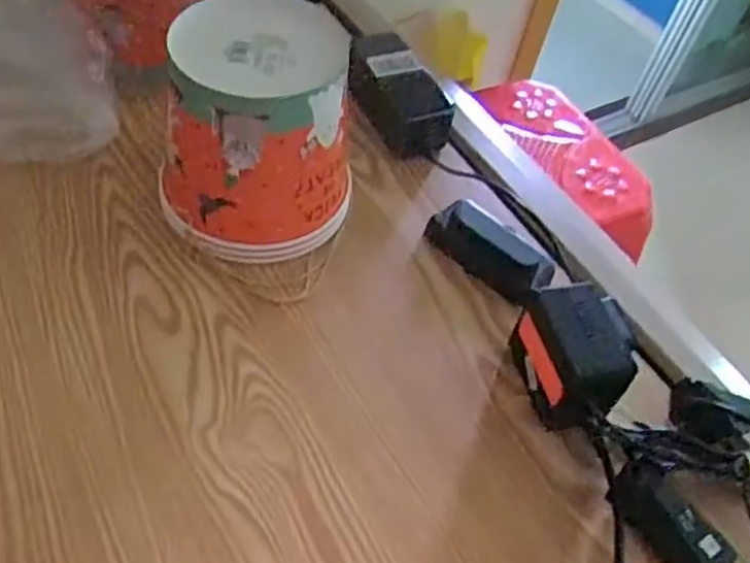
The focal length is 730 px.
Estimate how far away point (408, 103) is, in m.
0.678
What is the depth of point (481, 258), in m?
0.593
